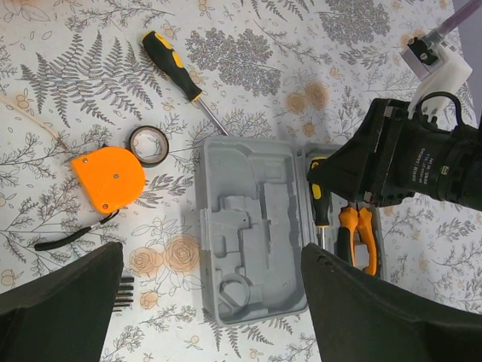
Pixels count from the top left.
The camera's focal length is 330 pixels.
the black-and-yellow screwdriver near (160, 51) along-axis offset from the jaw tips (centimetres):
26.6
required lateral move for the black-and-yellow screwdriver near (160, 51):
left
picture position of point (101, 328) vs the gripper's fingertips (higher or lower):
lower
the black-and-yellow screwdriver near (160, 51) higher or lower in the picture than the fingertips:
higher
